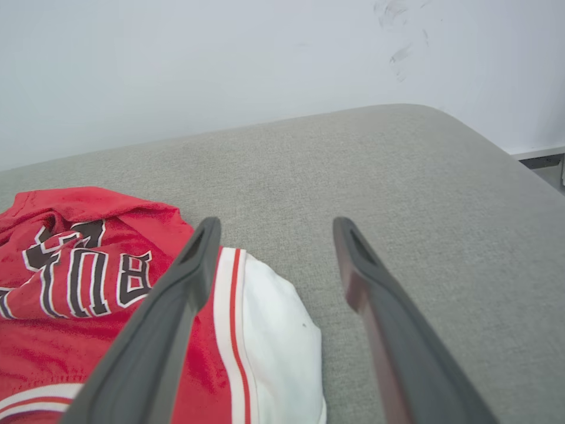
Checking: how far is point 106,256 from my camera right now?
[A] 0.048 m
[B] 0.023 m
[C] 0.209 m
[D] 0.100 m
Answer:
[C] 0.209 m
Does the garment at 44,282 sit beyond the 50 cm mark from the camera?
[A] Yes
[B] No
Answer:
[B] No
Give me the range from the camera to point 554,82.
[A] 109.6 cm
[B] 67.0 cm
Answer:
[B] 67.0 cm
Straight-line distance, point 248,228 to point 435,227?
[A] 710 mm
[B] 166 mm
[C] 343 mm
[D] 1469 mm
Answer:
[B] 166 mm
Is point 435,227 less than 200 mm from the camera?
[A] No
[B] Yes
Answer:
[A] No
